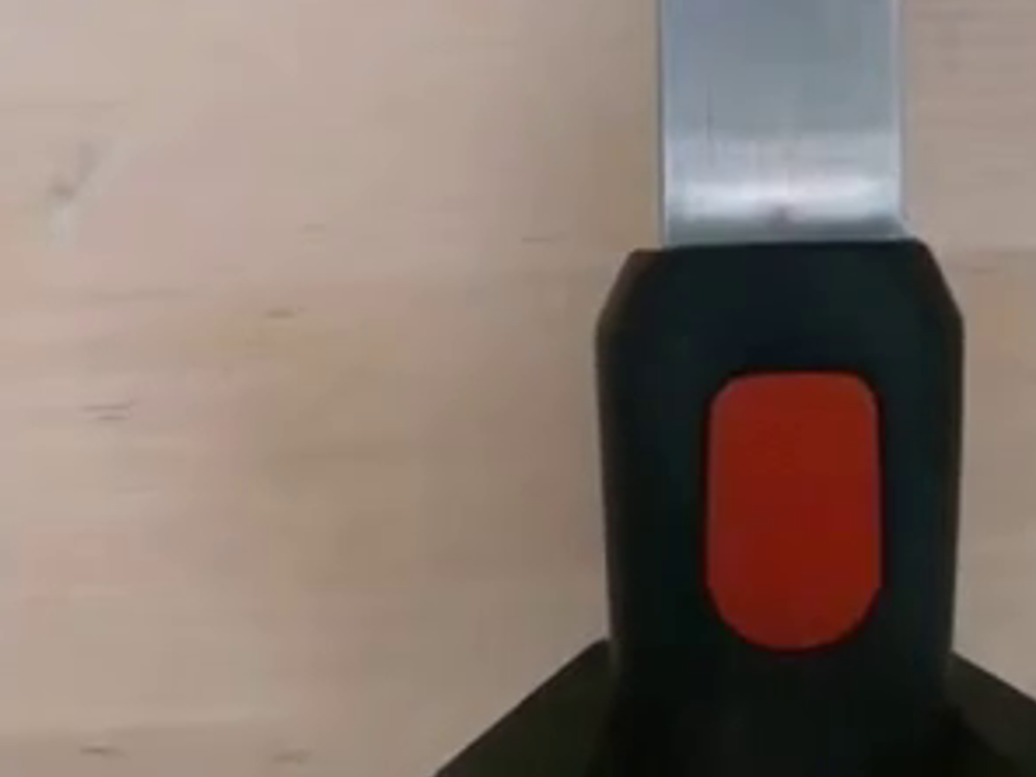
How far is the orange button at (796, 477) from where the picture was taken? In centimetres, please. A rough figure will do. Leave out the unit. 8
